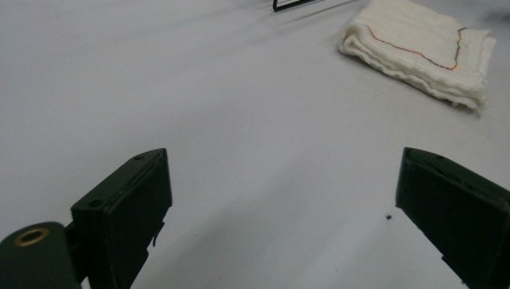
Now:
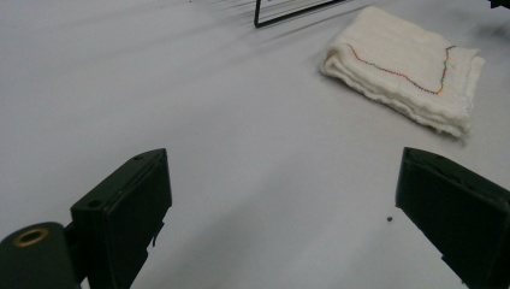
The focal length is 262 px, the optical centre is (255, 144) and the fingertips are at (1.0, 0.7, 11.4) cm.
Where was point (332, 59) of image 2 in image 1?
[351, 38]
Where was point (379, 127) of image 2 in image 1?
[397, 100]
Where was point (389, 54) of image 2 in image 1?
[404, 34]
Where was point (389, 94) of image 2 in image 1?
[406, 70]
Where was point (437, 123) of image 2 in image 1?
[453, 96]
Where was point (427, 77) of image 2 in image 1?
[442, 55]
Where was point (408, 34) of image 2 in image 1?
[421, 16]
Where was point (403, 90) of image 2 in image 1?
[420, 66]
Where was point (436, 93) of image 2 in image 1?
[451, 69]
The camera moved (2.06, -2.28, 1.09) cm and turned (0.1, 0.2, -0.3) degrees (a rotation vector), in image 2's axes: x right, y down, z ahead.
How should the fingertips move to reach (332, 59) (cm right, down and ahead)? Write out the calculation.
Match in image 1: (351, 38)
Lens distortion: small
Corrected for the turn = (351, 38) rotated by (-0.1, -0.2, 0.3) degrees = (350, 39)
Shift in y = 39 − 59 = -20 px
Pixels from centre = 39 − 144 = -105 px
Depth = (focal length × move down − pixels from centre × move ahead) / shift = (262 × (-2.28) − (-105) × 1.09) / (-20) = (-597.36 − (-114.45)) / (-20) = -482.91 / (-20) = 24.1 cm
Right of the camera = (x − centre x) × depth / focal length = (332 − 255) × 24.1 / 262 = 7.1 cm
Down from the camera = (y − centre y) × depth / focal length = (59 − 144) × 24.1 / 262 = -7.8 cm
Offset = (right, down, depth) − fingertips = (7.1, -7.8, 24.1) − (1.0, 0.7, 11.4) = (6.1, -8.5, 12.7) cm
Would closing now pinch that exact spot? no
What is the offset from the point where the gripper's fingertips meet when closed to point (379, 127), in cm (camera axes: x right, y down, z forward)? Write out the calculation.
Match in image 1: (397, 100)
Lens distortion: small
Corrected for the turn = (397, 100) rotated by (-0.1, -0.2, 0.3) degrees = (396, 101)
Shift in y = 101 − 127 = -26 px
Pixels from centre = 101 − 144 = -43 px
Depth = (focal length × move down − pixels from centre × move ahead) / shift = (262 × (-2.28) − (-43) × 1.09) / (-26) = (-597.36 − (-46.87)) / (-26) = -550.49 / (-26) = 21.2 cm
Right of the camera = (x − centre x) × depth / focal length = (379 − 255) × 21.2 / 262 = 10.0 cm
Down from the camera = (y − centre y) × depth / focal length = (127 − 144) × 21.2 / 262 = -1.4 cm
Offset = (right, down, depth) − fingertips = (10.0, -1.4, 21.2) − (1.0, 0.7, 11.4) = (9.0, -2.1, 9.8) cm
Would closing now pinch that exact spot? no
